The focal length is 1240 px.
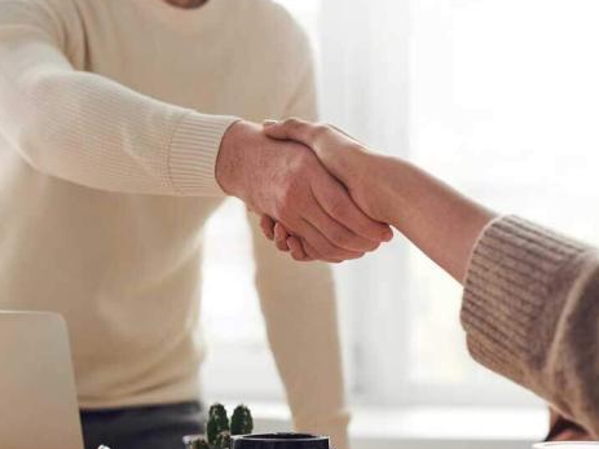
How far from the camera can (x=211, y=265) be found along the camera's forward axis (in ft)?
10.3

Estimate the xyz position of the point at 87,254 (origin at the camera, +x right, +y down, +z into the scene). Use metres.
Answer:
(-0.34, 0.05, 1.98)

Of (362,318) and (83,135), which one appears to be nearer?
(83,135)

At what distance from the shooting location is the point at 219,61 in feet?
7.07

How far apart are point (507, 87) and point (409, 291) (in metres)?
0.56

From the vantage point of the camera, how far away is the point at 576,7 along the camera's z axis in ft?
9.78

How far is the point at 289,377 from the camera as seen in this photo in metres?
2.09

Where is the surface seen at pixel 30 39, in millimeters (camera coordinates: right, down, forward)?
(-409, -281, 1873)

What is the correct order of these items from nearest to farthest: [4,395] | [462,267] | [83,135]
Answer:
[462,267] < [4,395] < [83,135]

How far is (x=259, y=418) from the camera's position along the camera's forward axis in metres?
2.89

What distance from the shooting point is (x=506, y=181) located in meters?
3.04

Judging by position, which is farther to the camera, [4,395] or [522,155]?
[522,155]

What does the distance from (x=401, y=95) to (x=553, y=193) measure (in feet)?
1.47

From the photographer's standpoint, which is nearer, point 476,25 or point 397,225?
point 397,225

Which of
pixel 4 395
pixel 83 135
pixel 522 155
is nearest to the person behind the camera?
pixel 4 395

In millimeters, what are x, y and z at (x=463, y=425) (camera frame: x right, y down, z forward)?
(385, 470, 2914)

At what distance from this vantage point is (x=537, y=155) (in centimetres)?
301

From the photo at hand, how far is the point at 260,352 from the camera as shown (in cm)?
319

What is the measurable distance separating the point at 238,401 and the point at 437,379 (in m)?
0.51

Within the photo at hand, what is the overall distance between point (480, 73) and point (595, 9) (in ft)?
1.02

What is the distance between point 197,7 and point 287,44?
0.17 meters

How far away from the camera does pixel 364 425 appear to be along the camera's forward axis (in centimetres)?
290

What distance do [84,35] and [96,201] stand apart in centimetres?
29
